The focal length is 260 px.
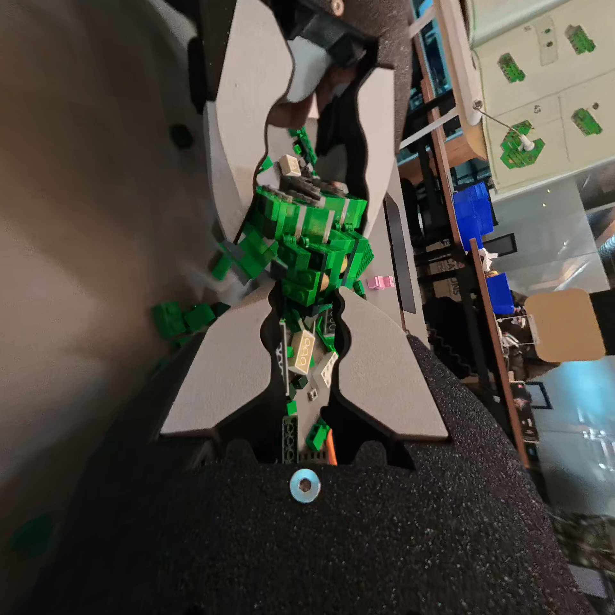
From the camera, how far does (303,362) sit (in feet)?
0.64

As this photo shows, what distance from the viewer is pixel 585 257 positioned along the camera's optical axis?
9.305 ft

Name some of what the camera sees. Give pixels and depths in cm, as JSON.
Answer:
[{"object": "striped block", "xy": [309, 213], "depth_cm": 11.8}]

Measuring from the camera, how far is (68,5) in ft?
0.40

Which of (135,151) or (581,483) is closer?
(135,151)

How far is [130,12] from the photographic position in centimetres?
14.7

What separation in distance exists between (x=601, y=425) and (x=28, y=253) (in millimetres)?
4180

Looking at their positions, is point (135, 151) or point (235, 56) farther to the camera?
point (135, 151)

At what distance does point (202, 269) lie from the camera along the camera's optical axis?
0.15 metres

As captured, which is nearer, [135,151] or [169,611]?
[169,611]

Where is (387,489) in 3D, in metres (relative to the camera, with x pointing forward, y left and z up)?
(0.049, -0.015, -0.035)

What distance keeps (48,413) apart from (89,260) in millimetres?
61

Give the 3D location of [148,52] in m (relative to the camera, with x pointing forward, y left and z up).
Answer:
(0.152, 0.094, 0.150)

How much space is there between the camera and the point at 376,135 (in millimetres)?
140

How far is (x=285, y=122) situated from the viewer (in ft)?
0.55

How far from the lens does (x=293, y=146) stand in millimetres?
266

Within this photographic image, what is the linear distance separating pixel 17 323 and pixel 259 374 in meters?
0.09

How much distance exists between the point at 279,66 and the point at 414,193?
250.8 centimetres
